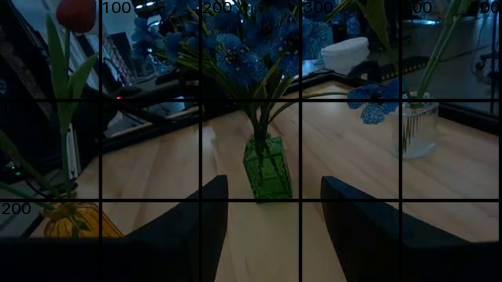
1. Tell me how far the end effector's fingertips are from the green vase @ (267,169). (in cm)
21.5 cm.
